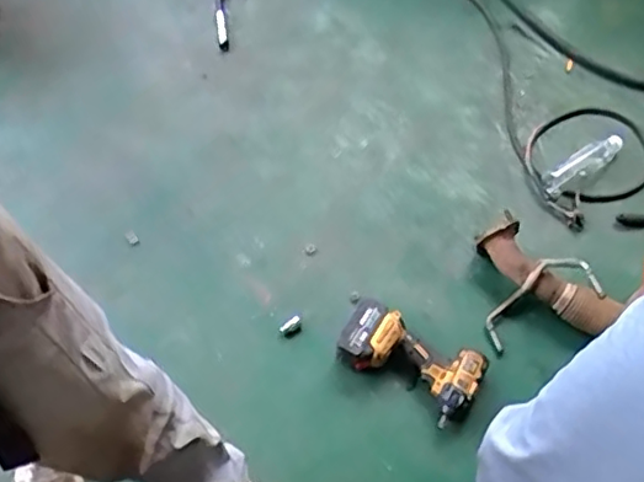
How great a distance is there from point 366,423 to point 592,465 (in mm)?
645

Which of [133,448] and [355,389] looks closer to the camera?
[133,448]

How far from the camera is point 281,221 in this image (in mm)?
1502

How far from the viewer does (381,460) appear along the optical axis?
1215 millimetres

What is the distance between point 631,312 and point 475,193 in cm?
81.6

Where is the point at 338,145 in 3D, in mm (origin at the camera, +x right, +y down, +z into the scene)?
(36, -215, 1610)

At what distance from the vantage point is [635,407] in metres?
0.62

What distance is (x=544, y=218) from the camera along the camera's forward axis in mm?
1518

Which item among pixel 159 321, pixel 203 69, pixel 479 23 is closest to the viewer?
pixel 159 321

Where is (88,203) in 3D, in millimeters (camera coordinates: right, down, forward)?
(-480, -77, 1495)

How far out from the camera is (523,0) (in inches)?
86.36

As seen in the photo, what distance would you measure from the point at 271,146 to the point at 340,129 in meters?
0.17

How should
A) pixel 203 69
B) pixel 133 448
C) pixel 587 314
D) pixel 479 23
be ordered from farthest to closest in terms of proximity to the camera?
pixel 479 23, pixel 203 69, pixel 587 314, pixel 133 448

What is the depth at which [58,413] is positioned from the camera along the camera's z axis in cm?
63.9

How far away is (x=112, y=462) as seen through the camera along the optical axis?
75.5 centimetres

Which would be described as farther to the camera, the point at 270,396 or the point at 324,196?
the point at 324,196

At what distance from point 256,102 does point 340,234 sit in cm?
43.9

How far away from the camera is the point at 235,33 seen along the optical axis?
1824mm

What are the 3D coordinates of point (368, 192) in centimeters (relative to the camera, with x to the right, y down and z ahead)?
(10.1, -10.4, 153.1)

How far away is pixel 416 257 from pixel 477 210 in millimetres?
158

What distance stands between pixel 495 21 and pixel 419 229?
0.79 metres

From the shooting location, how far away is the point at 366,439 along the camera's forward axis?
4.046ft

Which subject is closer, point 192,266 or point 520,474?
point 520,474
